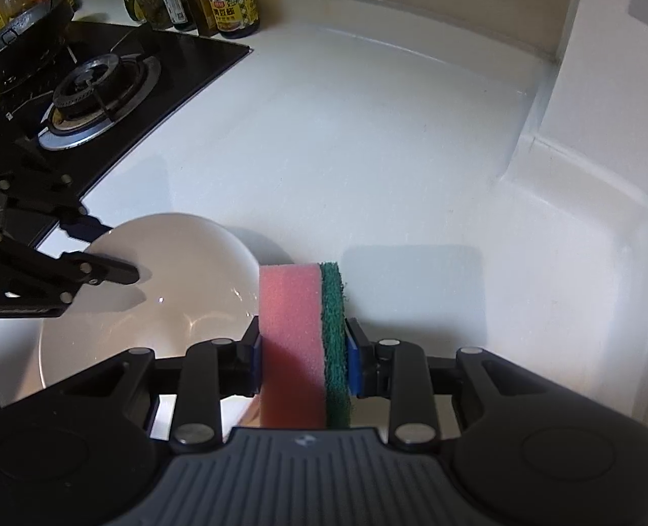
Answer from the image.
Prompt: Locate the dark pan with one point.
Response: (16, 40)

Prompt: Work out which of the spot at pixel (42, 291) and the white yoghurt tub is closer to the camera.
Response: Not found

